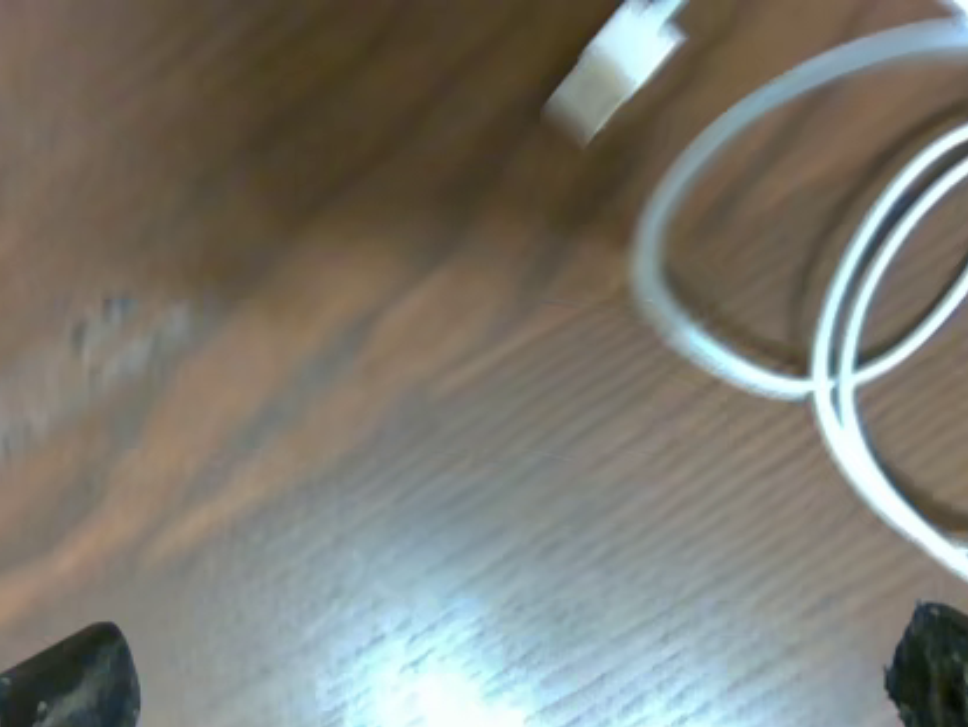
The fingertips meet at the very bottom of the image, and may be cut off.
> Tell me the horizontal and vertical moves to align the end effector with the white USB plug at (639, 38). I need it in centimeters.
right by 2.9, up by 7.8
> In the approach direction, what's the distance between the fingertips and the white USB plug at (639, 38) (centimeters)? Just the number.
10.1
